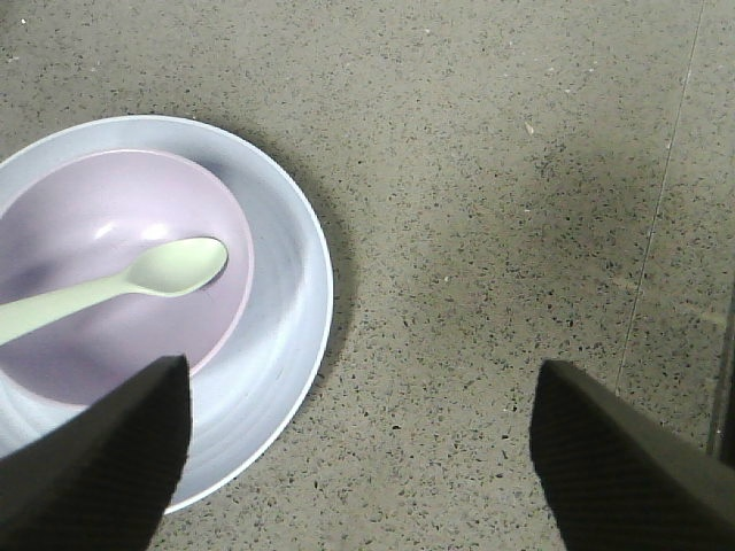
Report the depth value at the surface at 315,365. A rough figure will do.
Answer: ~29 cm.
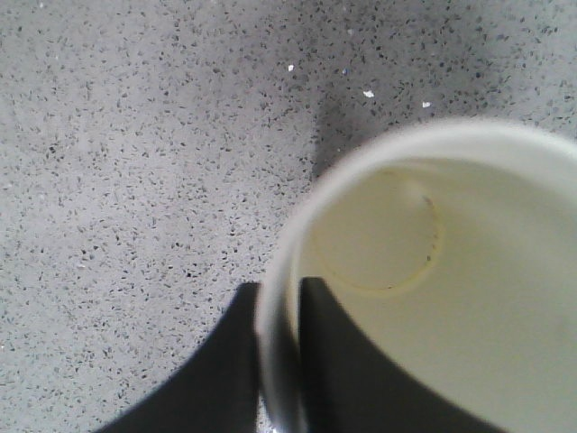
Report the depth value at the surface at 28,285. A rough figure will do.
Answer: ~24 cm.
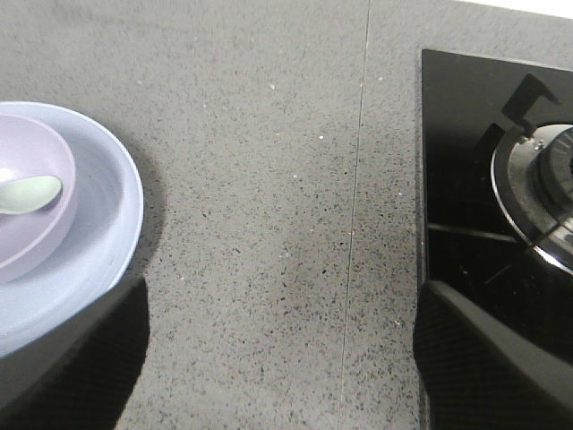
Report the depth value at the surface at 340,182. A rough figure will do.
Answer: ~39 cm.
